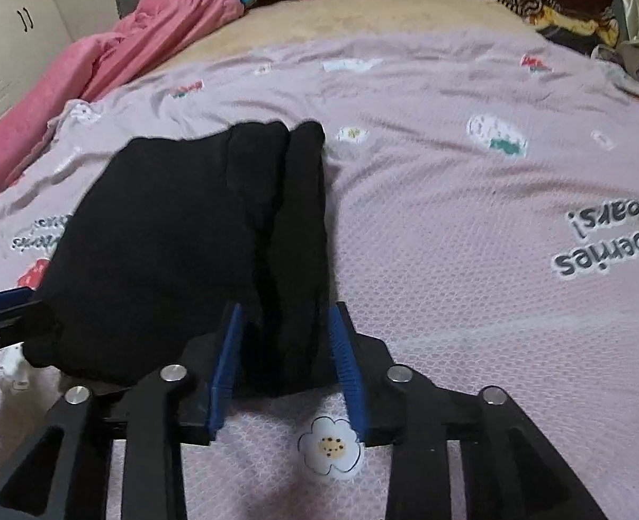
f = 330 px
How far away from the viewer does the spot at (143,78) sit? Use a full sentence.

The spot at (143,78) is at a depth of 58cm.

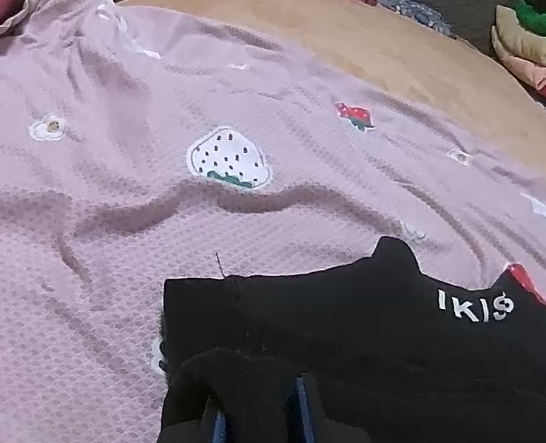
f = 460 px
How far away from the viewer does the spot at (186,297) sit? Use a full sentence.

The spot at (186,297) is at a depth of 21cm.

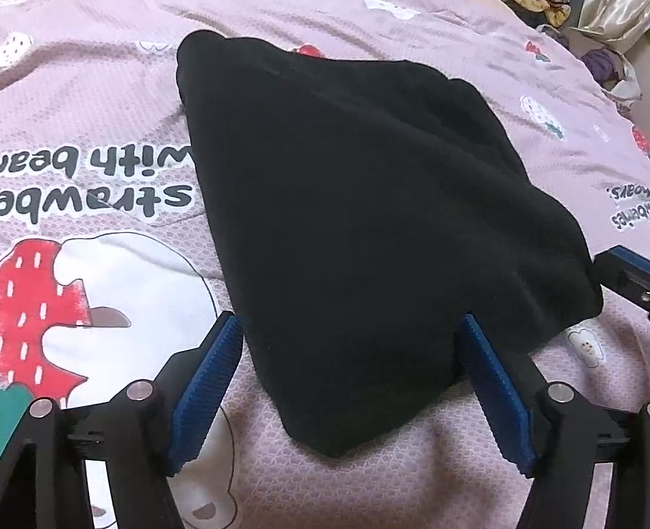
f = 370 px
How far away from the viewer does the spot at (596,261) sit? Use a full sentence.

The spot at (596,261) is at a depth of 17cm.

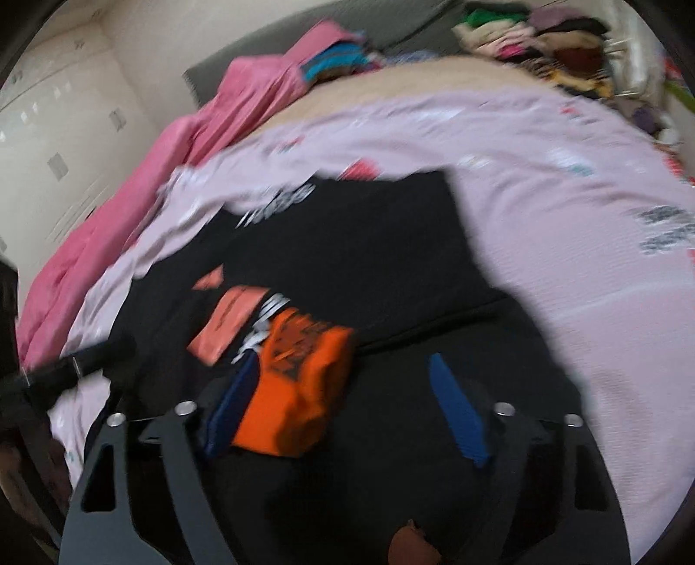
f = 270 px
How far away from the viewer does the spot at (141,186) sit? Use a full sentence.

The spot at (141,186) is at a depth of 54cm.

